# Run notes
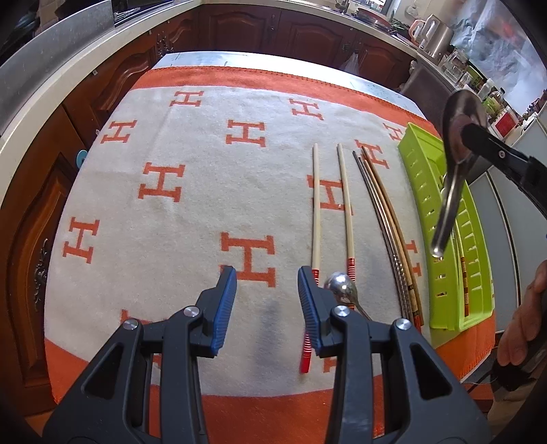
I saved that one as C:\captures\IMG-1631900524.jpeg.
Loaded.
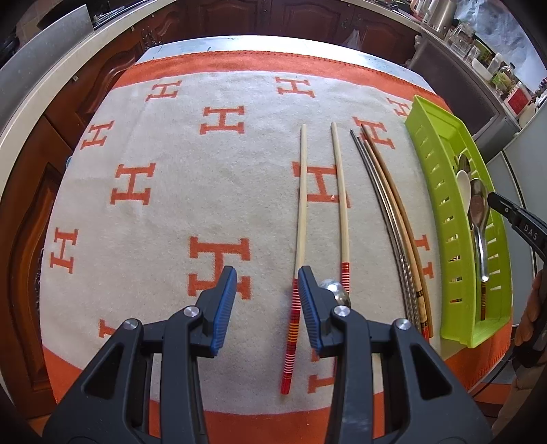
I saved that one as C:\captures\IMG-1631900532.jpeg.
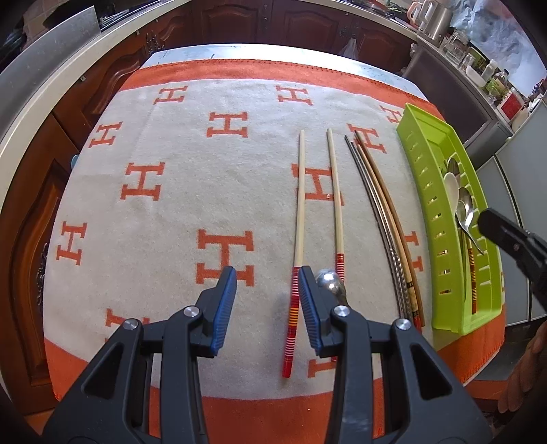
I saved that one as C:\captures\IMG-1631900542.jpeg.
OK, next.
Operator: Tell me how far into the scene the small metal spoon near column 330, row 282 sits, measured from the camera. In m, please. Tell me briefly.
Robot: Roughly 0.157 meters from the viewpoint.
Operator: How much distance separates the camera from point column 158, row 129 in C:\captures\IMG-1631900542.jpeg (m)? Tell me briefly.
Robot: Estimated at 0.212 meters.
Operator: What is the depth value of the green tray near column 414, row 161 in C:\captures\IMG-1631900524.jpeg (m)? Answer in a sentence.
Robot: It's about 0.242 meters away.
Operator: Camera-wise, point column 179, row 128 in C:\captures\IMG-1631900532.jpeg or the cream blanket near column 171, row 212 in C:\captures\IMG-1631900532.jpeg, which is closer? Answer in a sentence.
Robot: The cream blanket near column 171, row 212 in C:\captures\IMG-1631900532.jpeg is the nearer one.
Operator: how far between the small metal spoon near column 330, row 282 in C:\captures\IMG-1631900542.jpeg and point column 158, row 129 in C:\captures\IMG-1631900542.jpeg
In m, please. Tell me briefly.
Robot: 0.246 meters
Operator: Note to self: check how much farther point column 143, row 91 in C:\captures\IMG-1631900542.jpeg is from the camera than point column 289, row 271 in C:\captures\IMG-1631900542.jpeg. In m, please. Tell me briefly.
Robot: 0.082 meters more distance.
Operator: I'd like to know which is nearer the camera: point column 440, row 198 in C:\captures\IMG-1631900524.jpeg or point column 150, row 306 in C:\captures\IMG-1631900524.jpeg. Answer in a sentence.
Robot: Point column 150, row 306 in C:\captures\IMG-1631900524.jpeg is closest.
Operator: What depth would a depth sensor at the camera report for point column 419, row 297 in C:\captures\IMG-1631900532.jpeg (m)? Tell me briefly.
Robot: Depth: 0.139 meters.
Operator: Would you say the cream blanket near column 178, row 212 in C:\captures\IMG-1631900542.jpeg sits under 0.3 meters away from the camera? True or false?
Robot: True
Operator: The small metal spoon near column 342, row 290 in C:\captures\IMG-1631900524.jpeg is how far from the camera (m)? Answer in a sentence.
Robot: It's roughly 0.167 meters from the lens.
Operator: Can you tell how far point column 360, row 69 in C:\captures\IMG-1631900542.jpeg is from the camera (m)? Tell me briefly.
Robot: About 0.346 meters from the camera.
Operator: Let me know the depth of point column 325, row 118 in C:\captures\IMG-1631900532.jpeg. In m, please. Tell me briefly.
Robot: Estimated at 0.214 meters.
